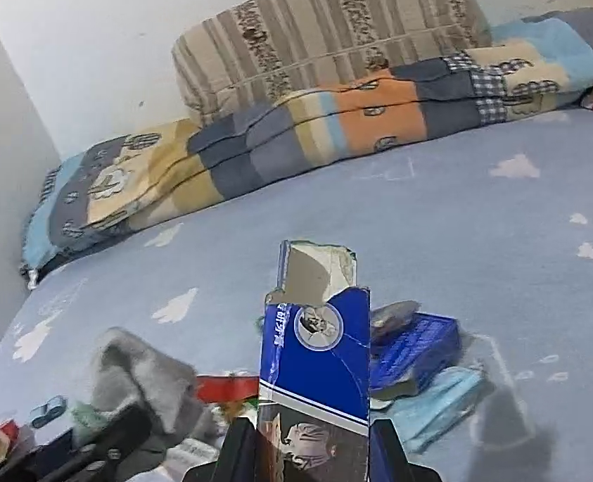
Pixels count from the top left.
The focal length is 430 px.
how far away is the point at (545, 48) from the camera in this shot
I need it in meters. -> 0.748 meters.
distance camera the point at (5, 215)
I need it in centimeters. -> 102.0 centimeters.
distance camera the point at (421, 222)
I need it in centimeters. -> 59.9 centimeters.
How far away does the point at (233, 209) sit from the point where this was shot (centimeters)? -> 89.3 centimeters.
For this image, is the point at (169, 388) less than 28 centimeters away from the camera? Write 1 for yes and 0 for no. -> 1
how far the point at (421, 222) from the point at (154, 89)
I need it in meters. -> 0.971 meters.
